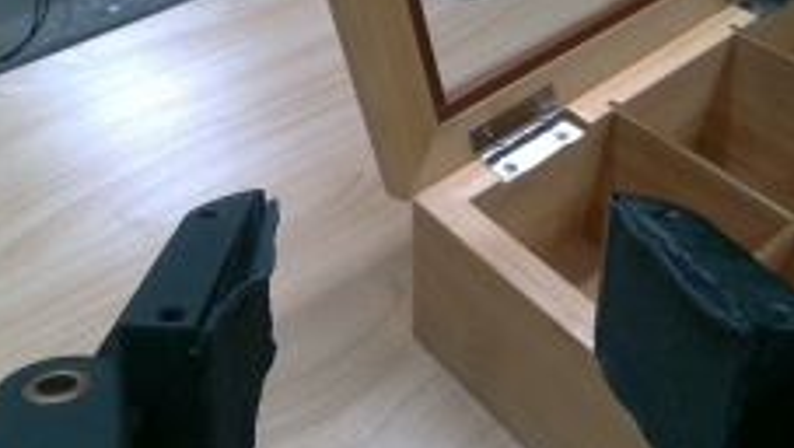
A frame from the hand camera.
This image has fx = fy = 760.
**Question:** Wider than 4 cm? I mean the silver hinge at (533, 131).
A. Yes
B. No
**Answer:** B.

